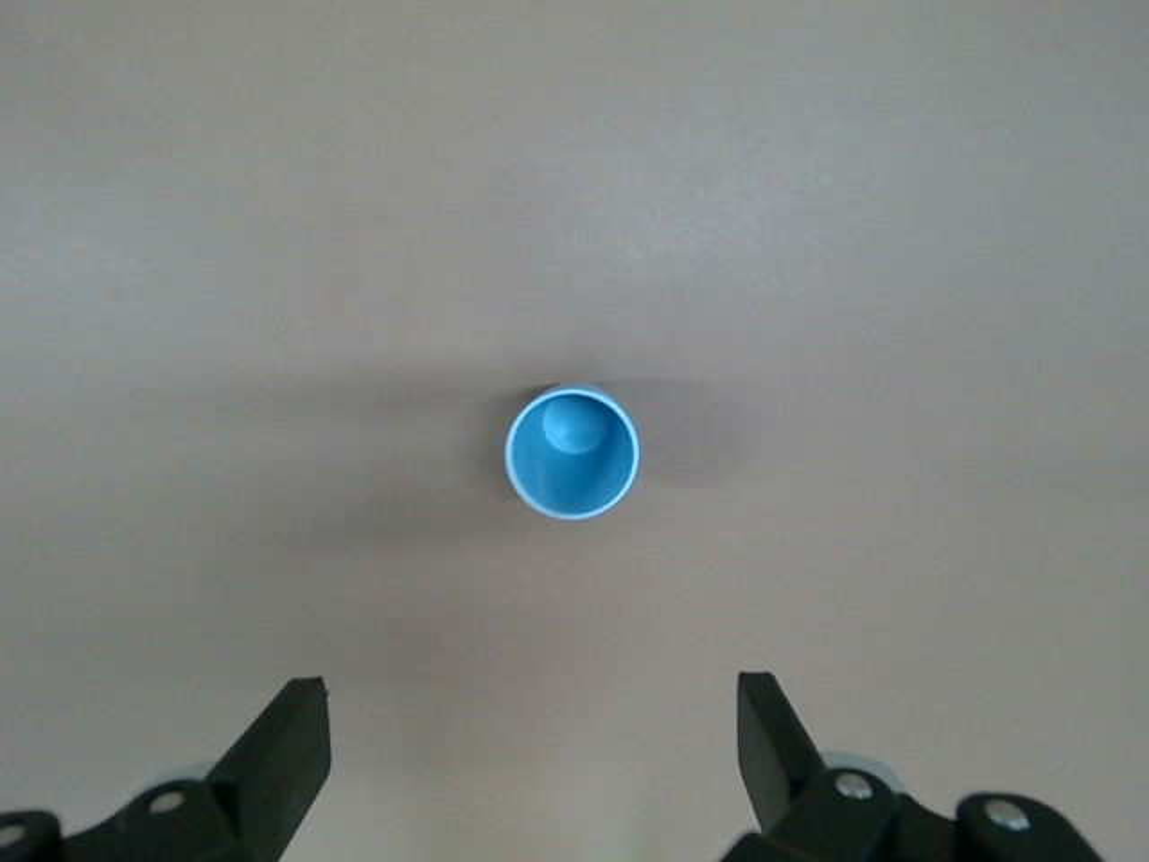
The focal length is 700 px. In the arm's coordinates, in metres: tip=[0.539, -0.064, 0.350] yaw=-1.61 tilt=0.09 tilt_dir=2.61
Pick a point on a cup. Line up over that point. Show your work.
Cup: at (571, 440)
Where the gripper would land: (578, 426)
Gap right in the picture ≈ -0.005 m
Gap up in the picture ≈ -0.010 m
Picture right, in the arm's axes = (cos(yaw), sin(yaw)) = (cos(-1.61), sin(-1.61)) = (-0.039, -0.999)
Picture up, in the arm's axes = (-sin(yaw), cos(yaw)) = (0.999, -0.039)
Move = gap right * picture right + gap up * picture up = -0.005 * (-0.039, -0.999) + (-0.010) * (0.999, -0.039) = (-0.010, 0.005) m
Goal = tip + move = (0.539, -0.064) + (-0.010, 0.005) = (0.529, -0.059) m
Distance to move = sqrt((-0.010)^2 + 0.005^2) = 0.011 m
Lined up already (within 0.02 m)? 0.011 < 0.02, so yes
